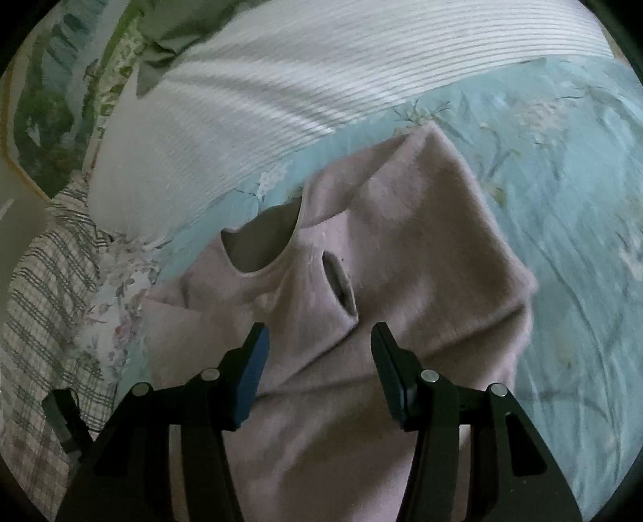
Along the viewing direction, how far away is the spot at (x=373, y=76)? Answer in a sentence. Along the camera's viewing axis, the spot at (x=373, y=76) is 28 centimeters out.
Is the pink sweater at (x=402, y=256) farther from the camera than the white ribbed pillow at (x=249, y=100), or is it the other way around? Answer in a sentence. Looking at the pink sweater at (x=402, y=256) and the white ribbed pillow at (x=249, y=100), the one further back is the white ribbed pillow.
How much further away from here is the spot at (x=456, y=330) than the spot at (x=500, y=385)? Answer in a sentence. The camera's distance to the spot at (x=456, y=330) is greater than its distance to the spot at (x=500, y=385) by 7 centimeters.
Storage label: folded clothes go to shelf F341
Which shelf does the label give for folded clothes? The label gives shelf F341.
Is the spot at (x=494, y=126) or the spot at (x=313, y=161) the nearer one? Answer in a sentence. Weighing the spot at (x=494, y=126) against the spot at (x=313, y=161) for camera distance, the nearer is the spot at (x=494, y=126).
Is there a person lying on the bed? No, nobody is there.
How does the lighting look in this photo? The lighting is dim and soft, with the gripper fingers looking very dark.
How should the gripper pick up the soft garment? Pinch a fold of fabric gently.
